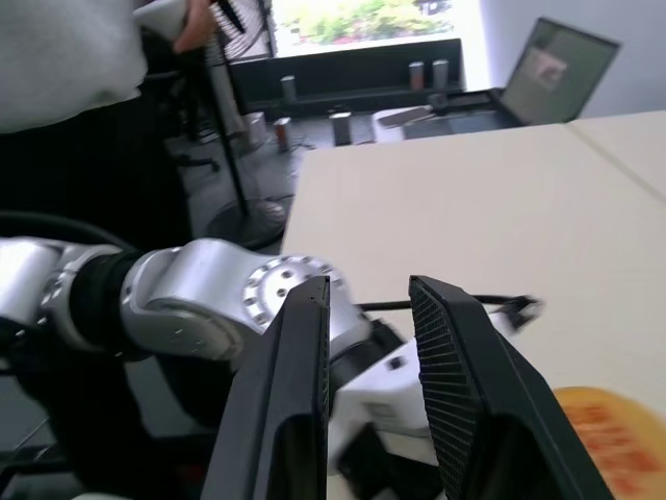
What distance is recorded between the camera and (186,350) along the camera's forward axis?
223mm

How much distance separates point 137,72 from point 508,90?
722mm

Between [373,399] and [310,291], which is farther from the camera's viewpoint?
[373,399]

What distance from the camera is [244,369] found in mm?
67

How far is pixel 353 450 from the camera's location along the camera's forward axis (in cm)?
15.5

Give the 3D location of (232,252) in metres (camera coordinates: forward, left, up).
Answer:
(0.223, 0.052, -0.002)

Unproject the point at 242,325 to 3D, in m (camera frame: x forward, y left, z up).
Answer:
(0.205, 0.042, -0.038)

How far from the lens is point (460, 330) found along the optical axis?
7.3 cm

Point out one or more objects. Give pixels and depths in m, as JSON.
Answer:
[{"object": "yellow cap", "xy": [614, 438], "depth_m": 0.198}, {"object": "person", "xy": [61, 51], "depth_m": 0.441}]

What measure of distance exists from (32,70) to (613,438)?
1.906 feet

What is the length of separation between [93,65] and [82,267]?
1.139 ft

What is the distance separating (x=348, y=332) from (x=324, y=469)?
0.130 meters

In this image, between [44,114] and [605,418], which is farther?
[44,114]

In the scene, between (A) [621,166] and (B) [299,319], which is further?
(A) [621,166]

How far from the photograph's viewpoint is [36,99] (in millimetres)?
439

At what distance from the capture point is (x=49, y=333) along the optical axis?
237mm

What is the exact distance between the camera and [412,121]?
92.0 cm

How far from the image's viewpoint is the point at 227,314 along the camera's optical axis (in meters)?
0.204
